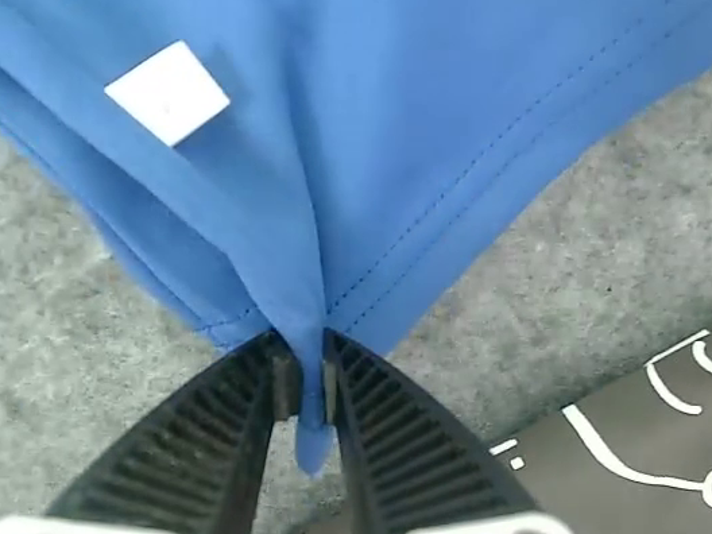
Point (x=250, y=464) has a depth from the camera of 0.10 metres.
distance from point (x=676, y=212) to point (x=279, y=143) is roughly 0.11 metres
The z-distance from the camera to point (x=472, y=467) is 0.09 metres.
The distance from the camera to point (x=358, y=197) is 0.14 metres.
The picture puts point (x=320, y=500) at a depth of 0.19 metres.
The vector from point (x=616, y=313) to point (x=472, y=467) has a length of 0.10 metres.
Given point (x=279, y=143) and point (x=616, y=313), the farther one from the lens is point (x=616, y=313).
